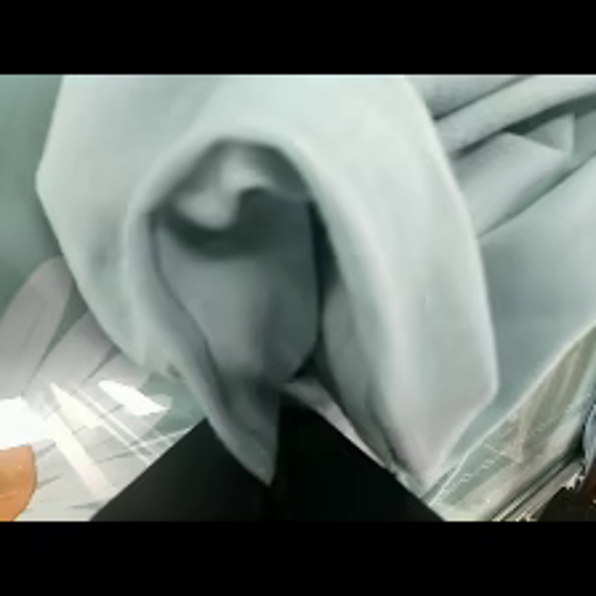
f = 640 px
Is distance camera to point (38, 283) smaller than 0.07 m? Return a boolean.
False
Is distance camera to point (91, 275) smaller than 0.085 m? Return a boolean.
False
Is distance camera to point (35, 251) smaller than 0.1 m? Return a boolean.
False
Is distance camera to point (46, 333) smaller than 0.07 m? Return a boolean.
False
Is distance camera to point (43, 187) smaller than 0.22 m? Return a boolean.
True
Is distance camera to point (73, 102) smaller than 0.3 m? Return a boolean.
True
